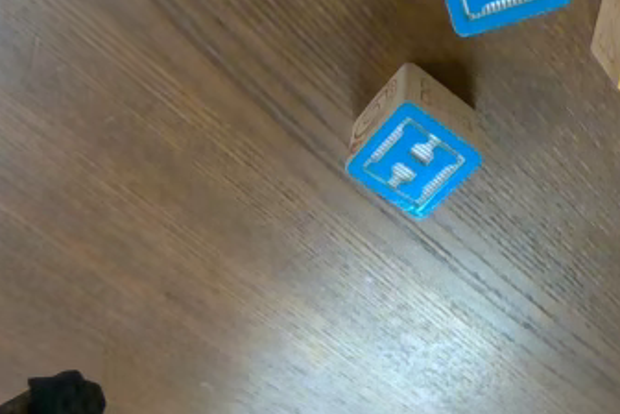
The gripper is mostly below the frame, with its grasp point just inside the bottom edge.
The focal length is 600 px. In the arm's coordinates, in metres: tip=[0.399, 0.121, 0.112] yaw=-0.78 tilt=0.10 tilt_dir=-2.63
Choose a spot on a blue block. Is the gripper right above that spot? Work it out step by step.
Blue block: pixel (416, 159)
Going straight down, the gripper lands at: (405, 141)
Error right in the picture ≈ 0.004 m
Error up in the picture ≈ -0.006 m
Picture right, in the arm's axes = (cos(yaw), sin(yaw)) = (cos(-0.78), sin(-0.78)) = (0.711, -0.703)
Picture up, in the arm's axes = (-sin(yaw), cos(yaw)) = (0.703, 0.711)
Move = error right * picture right + error up * picture up = 0.004 * (0.711, -0.703) + (-0.006) * (0.703, 0.711) = (-0.001, -0.007) m
Target = tip + move = (0.399, 0.121) + (-0.001, -0.007) = (0.398, 0.114) m
Distance to move = sqrt((-0.001)^2 + (-0.007)^2) = 0.007 m
Lined up (within 0.02 m)? 0.007 < 0.02, so yes
